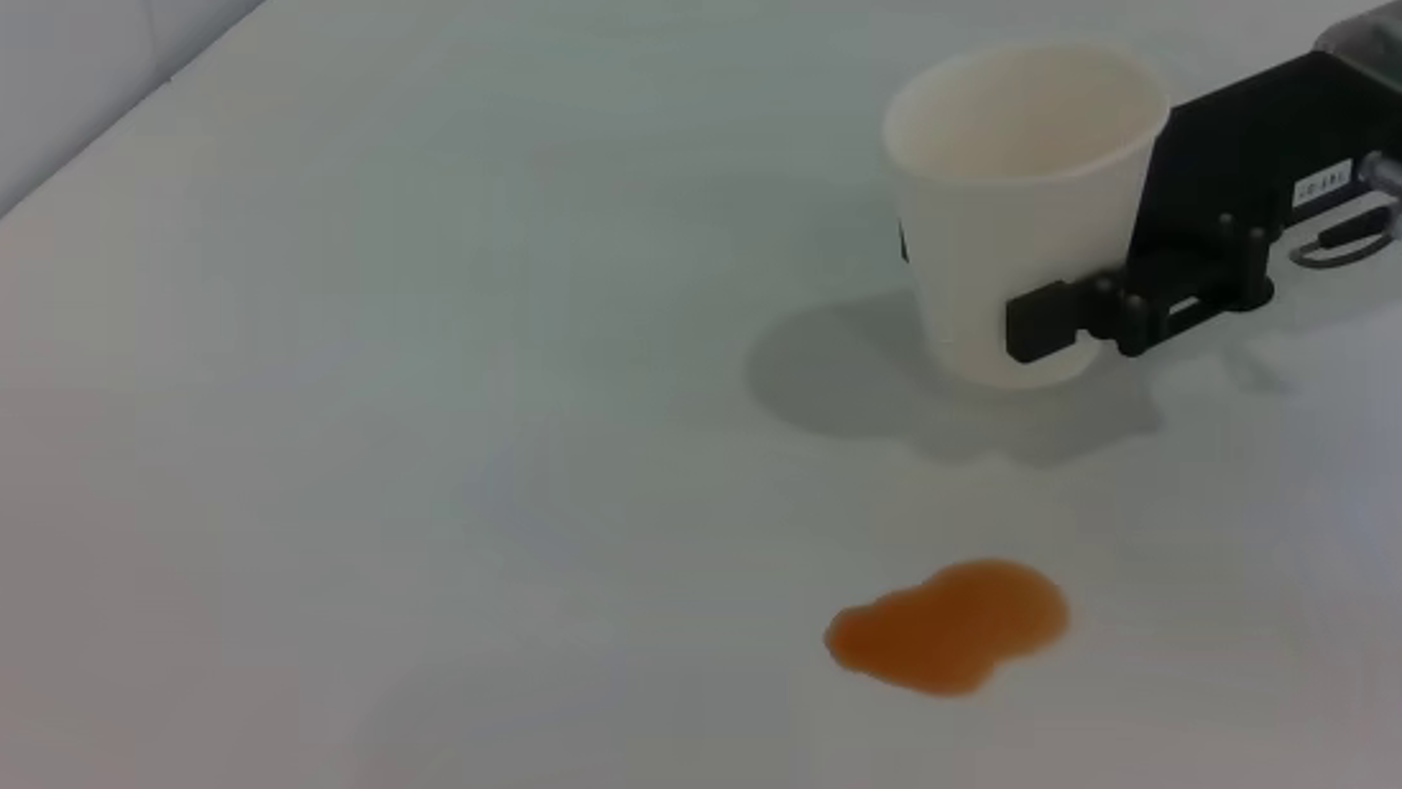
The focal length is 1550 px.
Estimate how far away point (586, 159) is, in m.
0.61
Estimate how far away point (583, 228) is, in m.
0.57
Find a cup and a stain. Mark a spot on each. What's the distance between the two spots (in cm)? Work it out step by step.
Cup: pixel (1020, 146), depth ≈ 44.6 cm
Stain: pixel (935, 637), depth ≈ 41.8 cm
Gap in the image plane ≈ 13.8 cm
Depth gap = 44.6 - 41.8 = 2.8 cm
Total distance = √(gap in the image plane² + depth gap²) = √(13.8² + 2.8²) = 14.1 cm
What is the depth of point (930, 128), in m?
0.44
